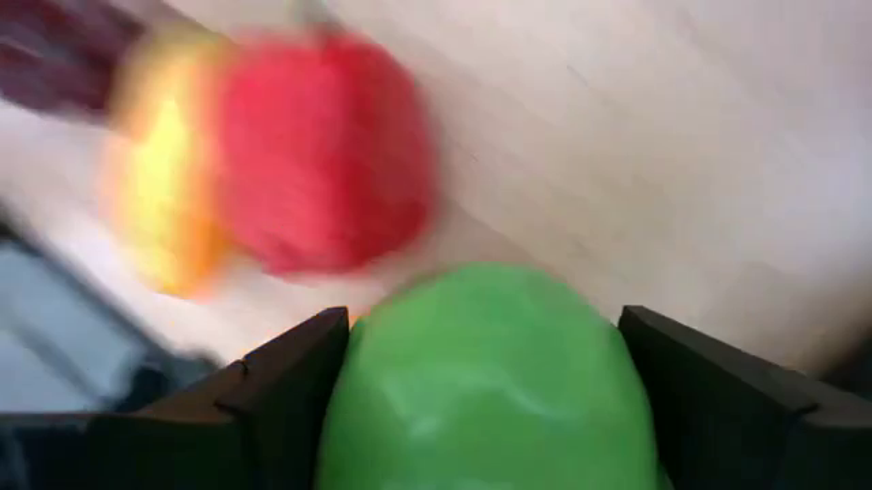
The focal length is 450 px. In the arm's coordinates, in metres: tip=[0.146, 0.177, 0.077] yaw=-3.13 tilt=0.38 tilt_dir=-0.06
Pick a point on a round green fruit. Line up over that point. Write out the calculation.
Round green fruit: pixel (497, 388)
Going straight down, the gripper lands at: (481, 322)
Offset right in the picture ≈ 0.013 m
Offset up in the picture ≈ 0.006 m (as if seen from straight overhead; perspective puts the point's pixel below the landing spot)
Picture right, in the arm's axes = (cos(yaw), sin(yaw)) = (cos(-3.13), sin(-3.13)) = (-1.000, -0.012)
Picture up, in the arm's axes = (-sin(yaw), cos(yaw)) = (0.012, -1.000)
Move = offset right * picture right + offset up * picture up = 0.013 * (-1.000, -0.012) + 0.006 * (0.012, -1.000) = (-0.013, -0.006) m
New position = tip + move = (0.146, 0.177) + (-0.013, -0.006) = (0.133, 0.171) m
Distance to move = sqrt((-0.013)^2 + (-0.006)^2) = 0.014 m
Lined up before the move (within 0.02 m)? 0.014 < 0.02, so yes
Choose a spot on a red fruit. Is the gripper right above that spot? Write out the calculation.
Red fruit: pixel (320, 151)
Going straight down, the gripper lands at: (481, 322)
Offset right in the picture ≈ -0.059 m
Offset up in the picture ≈ 0.036 m
Picture right, in the arm's axes = (cos(yaw), sin(yaw)) = (cos(-3.13), sin(-3.13)) = (-1.000, -0.012)
Picture up, in the arm's axes = (-sin(yaw), cos(yaw)) = (0.012, -1.000)
Move = offset right * picture right + offset up * picture up = -0.059 * (-1.000, -0.012) + 0.036 * (0.012, -1.000) = (0.059, -0.035) m
New position = tip + move = (0.146, 0.177) + (0.059, -0.035) = (0.205, 0.142) m
Distance to move = sqrt(0.059^2 + (-0.035)^2) = 0.069 m
Lined up (within 0.02 m)? 0.069 >= 0.02, so no
